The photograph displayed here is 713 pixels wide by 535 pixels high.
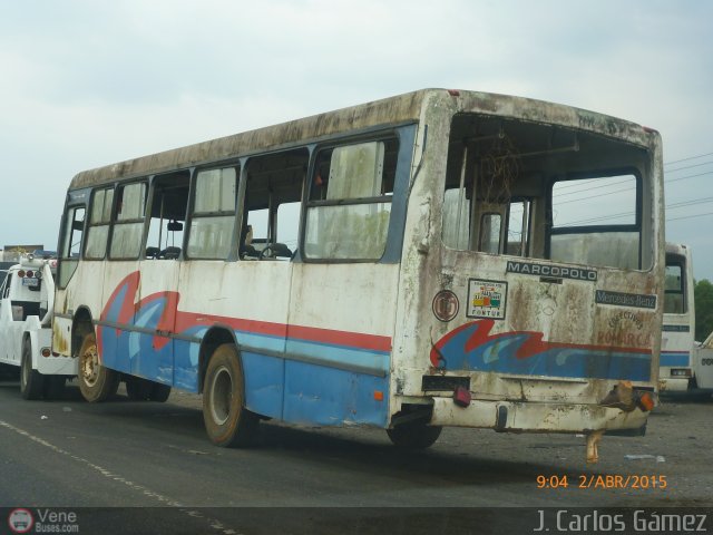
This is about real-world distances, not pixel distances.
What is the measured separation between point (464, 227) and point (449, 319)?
1.33 m

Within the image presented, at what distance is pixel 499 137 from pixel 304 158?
6.32 ft

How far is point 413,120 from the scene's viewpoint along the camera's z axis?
8203mm

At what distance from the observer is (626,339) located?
9.15 metres

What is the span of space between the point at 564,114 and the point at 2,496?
5.39 m

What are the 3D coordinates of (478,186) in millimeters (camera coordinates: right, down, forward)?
(1146, -759, 9750)

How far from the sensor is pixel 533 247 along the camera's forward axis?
998 cm

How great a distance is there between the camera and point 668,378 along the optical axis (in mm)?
18641

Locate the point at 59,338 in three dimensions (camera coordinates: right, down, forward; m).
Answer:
(-4.49, 1.07, 15.70)

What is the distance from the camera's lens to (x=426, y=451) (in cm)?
1146

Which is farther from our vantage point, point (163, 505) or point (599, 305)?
point (599, 305)

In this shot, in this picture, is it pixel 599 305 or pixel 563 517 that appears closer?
pixel 563 517

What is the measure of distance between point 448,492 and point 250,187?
419 cm

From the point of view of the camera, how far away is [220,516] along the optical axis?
692 centimetres

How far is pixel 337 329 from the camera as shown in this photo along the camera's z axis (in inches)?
350

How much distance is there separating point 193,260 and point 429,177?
4.44 metres

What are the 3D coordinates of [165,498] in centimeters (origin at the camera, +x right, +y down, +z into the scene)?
(-139, 168, 755)

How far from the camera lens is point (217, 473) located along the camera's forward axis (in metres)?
8.92

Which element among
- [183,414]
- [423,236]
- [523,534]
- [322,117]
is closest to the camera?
[523,534]

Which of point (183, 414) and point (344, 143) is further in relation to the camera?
point (183, 414)

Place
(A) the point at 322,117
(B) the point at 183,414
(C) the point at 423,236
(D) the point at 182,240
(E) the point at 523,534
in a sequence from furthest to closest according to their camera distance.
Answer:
1. (B) the point at 183,414
2. (D) the point at 182,240
3. (A) the point at 322,117
4. (C) the point at 423,236
5. (E) the point at 523,534

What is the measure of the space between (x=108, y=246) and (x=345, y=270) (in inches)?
253

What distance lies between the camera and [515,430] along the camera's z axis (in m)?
8.45
